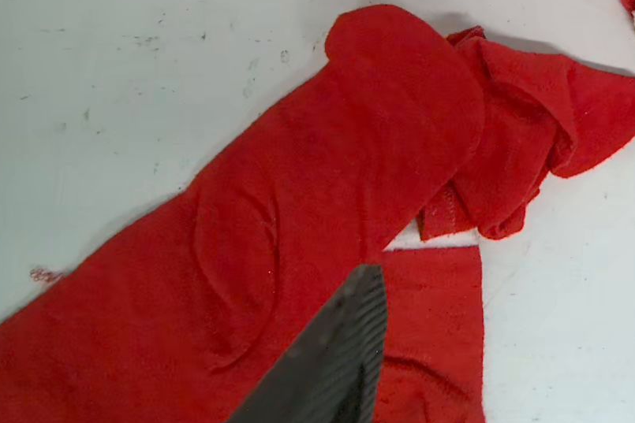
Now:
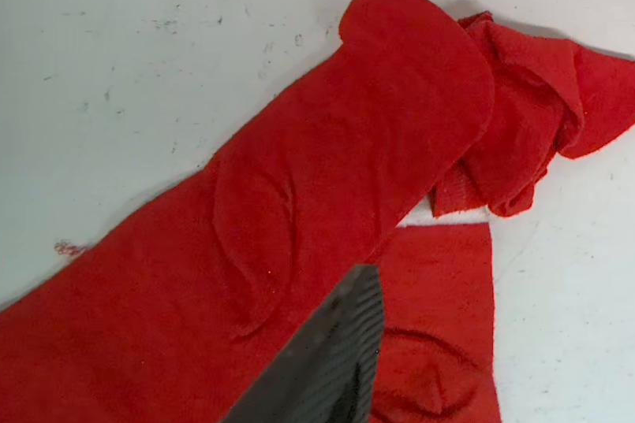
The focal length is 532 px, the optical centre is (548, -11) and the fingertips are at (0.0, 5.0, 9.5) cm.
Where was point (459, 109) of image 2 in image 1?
[448, 128]
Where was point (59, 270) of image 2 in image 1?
[34, 298]
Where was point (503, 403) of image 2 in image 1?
out of view
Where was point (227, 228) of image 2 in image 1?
[208, 252]
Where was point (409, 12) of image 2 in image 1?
[396, 30]
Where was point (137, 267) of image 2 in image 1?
[115, 294]
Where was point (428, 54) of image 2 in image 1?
[416, 73]
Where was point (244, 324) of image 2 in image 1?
[224, 353]
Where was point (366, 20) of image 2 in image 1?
[352, 37]
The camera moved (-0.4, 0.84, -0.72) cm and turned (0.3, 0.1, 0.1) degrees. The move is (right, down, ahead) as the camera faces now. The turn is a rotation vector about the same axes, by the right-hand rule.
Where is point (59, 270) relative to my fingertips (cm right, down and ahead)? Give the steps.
Same point in image 1: (34, 298)
Lens distortion: small
Without the rotation = (34, 298) rotated by (-0.3, -0.1, -0.1) degrees = (31, 303)
Parallax in y = 303 - 270 = 33 px
Pixels from centre = 303 - (-11) = 314 px
Depth = (focal length * move down - pixels from centre * move ahead) / parallax = (532 * 0.84 - 314 * (-0.72)) / 33 = (446.88 - (-226.08)) / 33 = 672.96 / 33 = 20.4 cm
Right of the camera: about -18.8 cm
Down from the camera: about 10.1 cm
Offset = (right, down, depth) - fingertips = (-18.8, 10.1, 20.4) - (0.0, 5.0, 9.5) = (-18.8, 5.1, 10.9) cm
Between the fingers? no
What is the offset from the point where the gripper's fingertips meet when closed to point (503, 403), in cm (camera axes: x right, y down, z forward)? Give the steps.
Same point in image 1: out of view, so can't triangulate
Depth by eye: about 22.9 cm
Right of the camera: about -1.9 cm
Down from the camera: about 16.7 cm
Offset = (right, down, depth) - fingertips = (-1.9, 16.7, 22.9) - (0.0, 5.0, 9.5) = (-1.9, 11.7, 13.4) cm
Between the fingers? no
